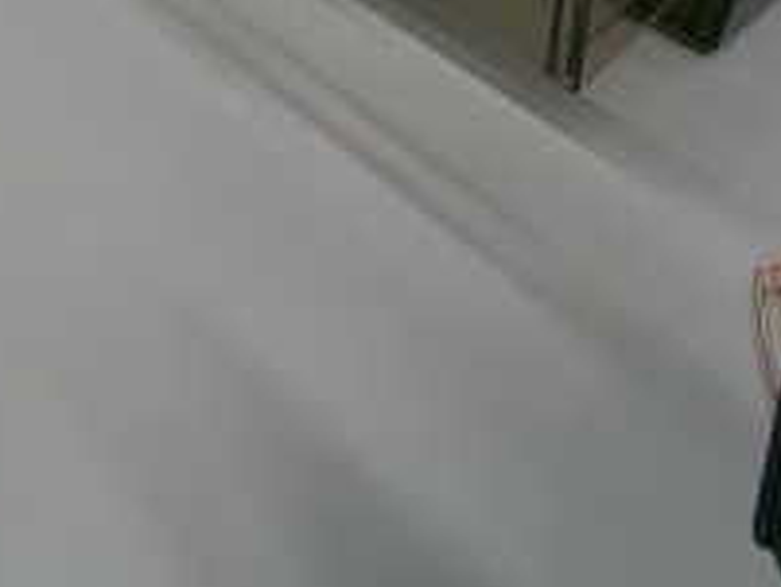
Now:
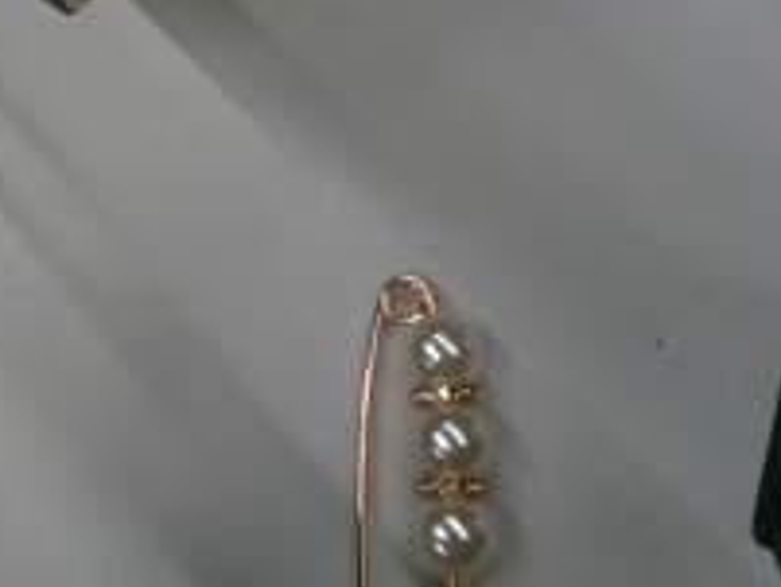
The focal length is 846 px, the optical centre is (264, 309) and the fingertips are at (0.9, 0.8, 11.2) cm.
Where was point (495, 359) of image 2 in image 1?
out of view
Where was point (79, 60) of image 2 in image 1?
[506, 154]
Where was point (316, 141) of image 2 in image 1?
[688, 189]
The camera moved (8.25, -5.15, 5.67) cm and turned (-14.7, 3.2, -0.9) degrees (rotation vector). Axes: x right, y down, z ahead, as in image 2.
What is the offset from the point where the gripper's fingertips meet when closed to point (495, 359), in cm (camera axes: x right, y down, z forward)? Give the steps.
In image 1: out of view, so can't triangulate
Estimated depth ≈ 12.5 cm
Right of the camera = (x - centre x) · depth / focal length = (495 - 264) · 12.5 / 846 = 3.4 cm
Down from the camera = (y - centre y) · depth / focal length = (359 - 309) · 12.5 / 846 = 0.7 cm
From the fingertips = (right, down, depth) - fingertips = (3.4, 0.7, 12.5) - (0.9, 0.8, 11.2) = (2.5, -0.1, 1.3) cm
Is that point where the fingertips would close? maybe
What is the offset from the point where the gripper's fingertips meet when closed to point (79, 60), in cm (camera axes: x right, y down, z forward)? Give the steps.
In image 1: (506, 154)
Lens distortion: small
With the camera's turn undone = (506, 154) rotated by (14.7, -3.2, 0.9) degrees = (478, -79)
Shift in x = 478 - 79 = 399 px
Pixels from centre = 478 - 264 = 214 px
Depth = (focal length · move right - pixels from centre · move ahead) / shift = (846 · 8.25 - 214 · 5.67) / 399 = (6979.5 - 1213.38) / 399 = 5766.12 / 399 = 14.5 cm
Right of the camera = (x - centre x) · depth / focal length = (79 - 264) · 14.5 / 846 = -3.2 cm
Down from the camera = (y - centre y) · depth / focal length = (60 - 309) · 14.5 / 846 = -4.3 cm
From the fingertips = (right, down, depth) - fingertips = (-3.2, -4.3, 14.5) - (0.9, 0.8, 11.2) = (-4.1, -5.1, 3.3) cm
Is that point where the fingertips would close? no
